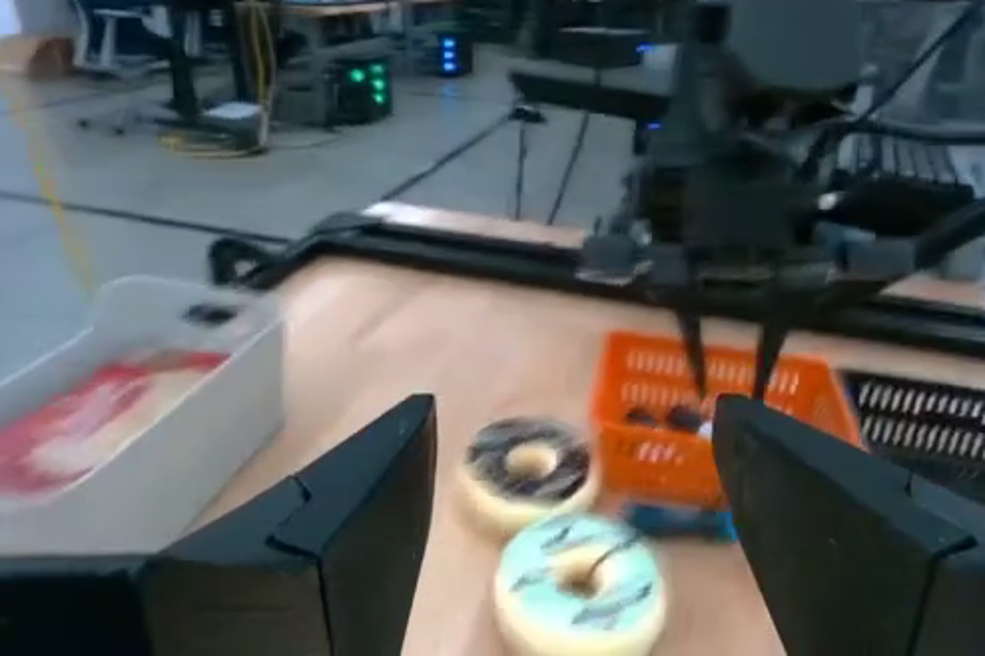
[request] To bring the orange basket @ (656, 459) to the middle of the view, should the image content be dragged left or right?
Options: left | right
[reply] left
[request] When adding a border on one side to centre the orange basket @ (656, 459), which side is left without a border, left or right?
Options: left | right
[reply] left
